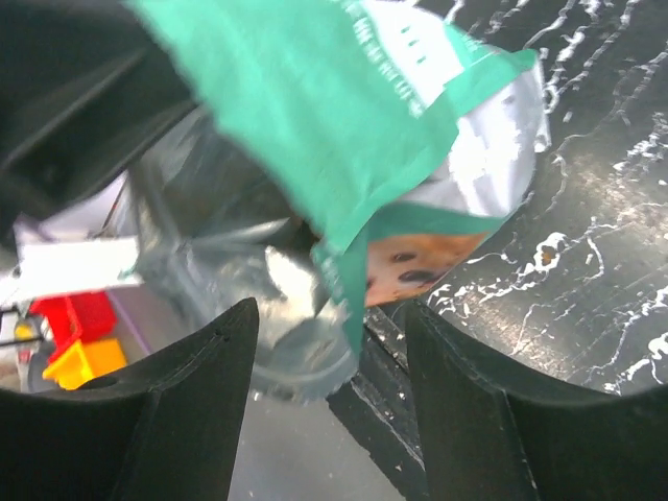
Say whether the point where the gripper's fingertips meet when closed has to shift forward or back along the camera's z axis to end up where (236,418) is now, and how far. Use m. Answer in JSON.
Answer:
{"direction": "back", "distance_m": 0.031}

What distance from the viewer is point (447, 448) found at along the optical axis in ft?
0.303

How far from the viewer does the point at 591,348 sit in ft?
1.315

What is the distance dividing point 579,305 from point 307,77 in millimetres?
390

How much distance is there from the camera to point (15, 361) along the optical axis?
2082mm

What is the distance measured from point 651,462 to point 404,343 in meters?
0.478

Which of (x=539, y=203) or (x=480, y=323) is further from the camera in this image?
(x=480, y=323)

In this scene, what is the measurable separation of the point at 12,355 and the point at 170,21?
260.0 centimetres

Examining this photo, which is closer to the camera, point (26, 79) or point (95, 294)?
point (26, 79)

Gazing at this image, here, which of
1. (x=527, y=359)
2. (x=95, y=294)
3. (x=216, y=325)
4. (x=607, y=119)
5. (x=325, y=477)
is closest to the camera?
(x=216, y=325)

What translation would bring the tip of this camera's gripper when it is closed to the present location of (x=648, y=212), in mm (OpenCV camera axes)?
(290, -59, 223)

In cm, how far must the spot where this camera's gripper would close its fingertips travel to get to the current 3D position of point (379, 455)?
44.7

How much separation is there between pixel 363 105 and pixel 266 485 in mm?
647

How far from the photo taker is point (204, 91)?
0.402 ft

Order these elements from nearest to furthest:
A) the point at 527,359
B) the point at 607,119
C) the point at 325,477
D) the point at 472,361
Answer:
the point at 472,361 → the point at 607,119 → the point at 527,359 → the point at 325,477

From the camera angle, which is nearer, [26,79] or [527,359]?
[26,79]

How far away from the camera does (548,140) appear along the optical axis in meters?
0.403

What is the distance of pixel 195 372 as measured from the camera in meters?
0.083

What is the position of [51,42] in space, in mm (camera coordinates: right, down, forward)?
(-72, -54, 103)

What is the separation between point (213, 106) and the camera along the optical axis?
124mm

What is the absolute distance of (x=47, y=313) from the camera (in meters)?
0.818

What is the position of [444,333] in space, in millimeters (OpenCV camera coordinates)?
(29, 21, 108)

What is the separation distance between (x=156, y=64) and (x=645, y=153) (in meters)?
0.423

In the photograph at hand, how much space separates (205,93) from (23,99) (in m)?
0.047

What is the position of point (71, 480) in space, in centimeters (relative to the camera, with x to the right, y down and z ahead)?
(-3.2, 2.8, 4.9)

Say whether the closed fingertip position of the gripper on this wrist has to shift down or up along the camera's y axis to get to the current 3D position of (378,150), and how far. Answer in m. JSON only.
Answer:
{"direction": "up", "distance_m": 0.052}

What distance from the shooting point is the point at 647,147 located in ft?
1.213
